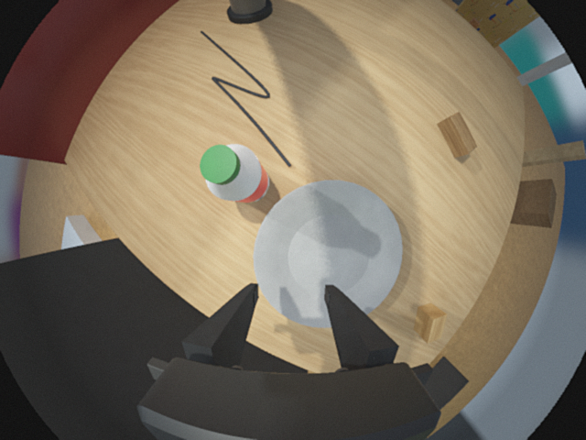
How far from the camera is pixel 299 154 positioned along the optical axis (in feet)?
0.84

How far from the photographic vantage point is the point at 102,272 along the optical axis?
0.44m

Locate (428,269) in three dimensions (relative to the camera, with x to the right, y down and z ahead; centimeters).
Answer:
(22.2, 8.2, 26.9)

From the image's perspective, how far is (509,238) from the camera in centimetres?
121.6

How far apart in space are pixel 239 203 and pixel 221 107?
149mm

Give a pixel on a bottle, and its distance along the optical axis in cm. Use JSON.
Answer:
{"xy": [228, 168], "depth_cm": 13.8}

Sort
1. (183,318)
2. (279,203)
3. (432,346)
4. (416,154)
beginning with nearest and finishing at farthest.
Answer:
(279,203) → (416,154) → (432,346) → (183,318)

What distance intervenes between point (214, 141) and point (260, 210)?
0.393 feet

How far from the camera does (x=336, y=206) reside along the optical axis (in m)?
0.25

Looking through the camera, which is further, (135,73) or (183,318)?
(183,318)

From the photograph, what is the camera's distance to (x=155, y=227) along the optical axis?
259 mm

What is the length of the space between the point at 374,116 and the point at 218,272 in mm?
324

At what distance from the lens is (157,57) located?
237 mm

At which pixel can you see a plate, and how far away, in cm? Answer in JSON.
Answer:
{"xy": [327, 250], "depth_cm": 26.0}

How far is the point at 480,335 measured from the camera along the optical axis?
1284 millimetres

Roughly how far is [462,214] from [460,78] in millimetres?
309

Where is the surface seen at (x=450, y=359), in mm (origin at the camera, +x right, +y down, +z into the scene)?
(1695, 1507, 1288)

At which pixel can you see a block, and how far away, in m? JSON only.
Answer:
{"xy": [429, 323], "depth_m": 0.232}

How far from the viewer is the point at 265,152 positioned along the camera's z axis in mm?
255

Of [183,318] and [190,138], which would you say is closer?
[190,138]
